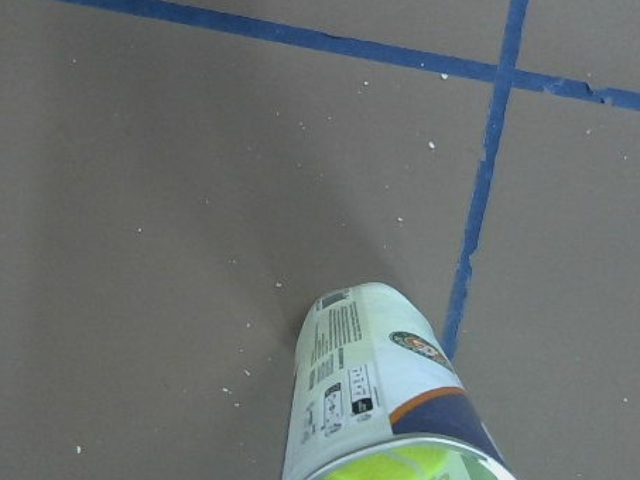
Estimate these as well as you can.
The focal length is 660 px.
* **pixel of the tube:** x=382, y=390
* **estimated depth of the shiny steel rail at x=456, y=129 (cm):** not visible
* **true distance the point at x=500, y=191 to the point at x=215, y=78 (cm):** 16.8
